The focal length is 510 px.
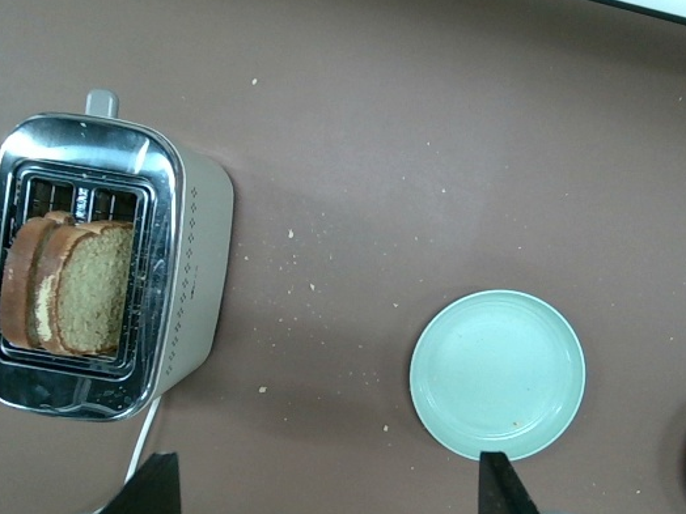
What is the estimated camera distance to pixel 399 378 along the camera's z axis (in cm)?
58.8

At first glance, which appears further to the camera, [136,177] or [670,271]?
[670,271]

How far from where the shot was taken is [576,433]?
581 mm

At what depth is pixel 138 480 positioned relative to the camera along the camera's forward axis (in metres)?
0.131

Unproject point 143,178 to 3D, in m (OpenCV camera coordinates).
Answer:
(-0.158, -0.062, 0.410)

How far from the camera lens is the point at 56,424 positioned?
60.7cm

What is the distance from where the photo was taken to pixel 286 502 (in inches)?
23.60

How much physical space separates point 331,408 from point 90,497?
0.311m

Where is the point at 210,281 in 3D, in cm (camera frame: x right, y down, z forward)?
(-13.5, 2.6, 52.3)

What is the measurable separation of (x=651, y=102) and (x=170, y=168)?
523 millimetres

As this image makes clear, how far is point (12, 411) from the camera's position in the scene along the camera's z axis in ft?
2.000

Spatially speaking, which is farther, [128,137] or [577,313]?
[577,313]

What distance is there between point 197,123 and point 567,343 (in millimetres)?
492

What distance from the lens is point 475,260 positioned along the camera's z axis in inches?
22.84

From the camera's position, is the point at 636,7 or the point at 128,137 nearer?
the point at 128,137

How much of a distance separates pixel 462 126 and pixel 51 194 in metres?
0.418

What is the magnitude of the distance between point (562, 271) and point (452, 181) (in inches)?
6.50

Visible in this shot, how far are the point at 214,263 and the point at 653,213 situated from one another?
49.6 cm

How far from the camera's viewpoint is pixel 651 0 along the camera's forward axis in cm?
55.0

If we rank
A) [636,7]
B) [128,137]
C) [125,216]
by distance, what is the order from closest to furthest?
1. [128,137]
2. [125,216]
3. [636,7]

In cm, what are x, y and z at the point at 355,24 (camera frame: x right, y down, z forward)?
(1.5, -26.3, 57.7)

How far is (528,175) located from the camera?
0.574 m

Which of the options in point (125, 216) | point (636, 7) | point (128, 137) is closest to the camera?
point (128, 137)
